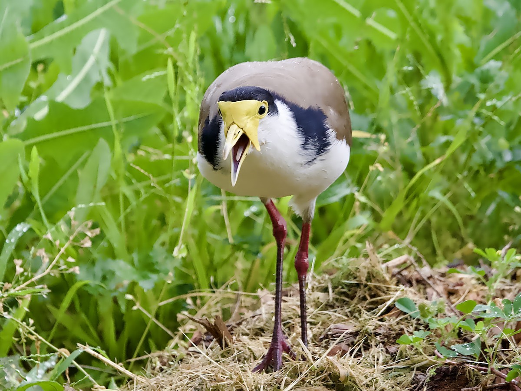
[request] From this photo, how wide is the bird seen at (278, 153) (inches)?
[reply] 5.4 inches
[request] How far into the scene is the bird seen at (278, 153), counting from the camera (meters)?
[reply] 0.708 meters
